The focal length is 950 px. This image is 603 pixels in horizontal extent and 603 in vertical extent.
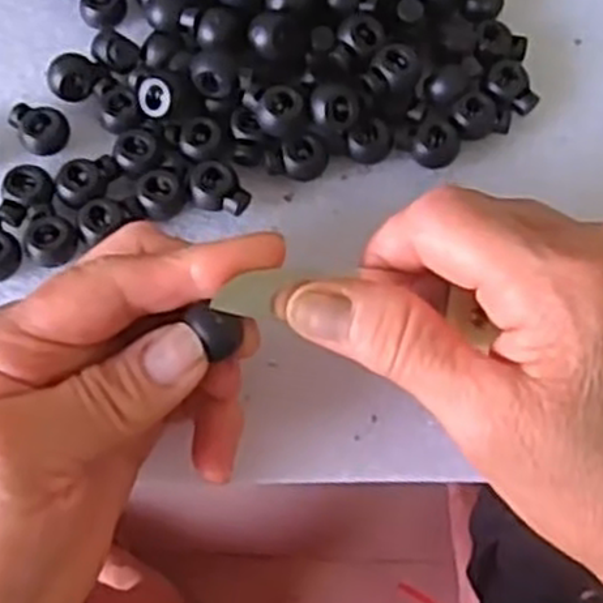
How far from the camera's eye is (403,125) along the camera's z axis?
0.34 meters

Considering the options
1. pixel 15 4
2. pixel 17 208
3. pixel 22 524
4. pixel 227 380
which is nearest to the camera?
pixel 22 524

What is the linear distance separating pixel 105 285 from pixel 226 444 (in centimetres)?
6.1

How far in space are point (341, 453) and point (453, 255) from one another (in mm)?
88

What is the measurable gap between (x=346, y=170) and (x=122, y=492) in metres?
0.14

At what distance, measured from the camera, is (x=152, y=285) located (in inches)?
10.43

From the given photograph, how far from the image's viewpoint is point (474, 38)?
13.82 inches

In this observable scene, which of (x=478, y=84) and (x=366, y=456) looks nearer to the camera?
(x=366, y=456)

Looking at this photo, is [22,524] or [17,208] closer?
[22,524]

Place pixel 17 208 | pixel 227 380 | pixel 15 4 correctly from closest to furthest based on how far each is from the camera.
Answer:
pixel 227 380 < pixel 17 208 < pixel 15 4

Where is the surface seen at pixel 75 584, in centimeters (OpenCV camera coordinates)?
(-6.6, 8.1, 28.3)

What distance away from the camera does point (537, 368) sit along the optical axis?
242 mm

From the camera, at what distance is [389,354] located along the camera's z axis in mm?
260

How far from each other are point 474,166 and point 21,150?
0.17 meters

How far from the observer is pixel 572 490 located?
246 mm

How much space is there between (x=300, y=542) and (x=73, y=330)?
0.79 meters

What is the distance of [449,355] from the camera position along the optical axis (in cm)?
25.4

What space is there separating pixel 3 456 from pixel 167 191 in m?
0.12

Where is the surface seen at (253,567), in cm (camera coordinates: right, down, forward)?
(-5.0, 27.3, 101.4)

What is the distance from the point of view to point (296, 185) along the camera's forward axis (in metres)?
0.34

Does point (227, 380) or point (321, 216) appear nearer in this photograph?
point (227, 380)

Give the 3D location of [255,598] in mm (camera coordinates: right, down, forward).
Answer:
(-48, 303, 1006)

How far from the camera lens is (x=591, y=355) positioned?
23.7 centimetres
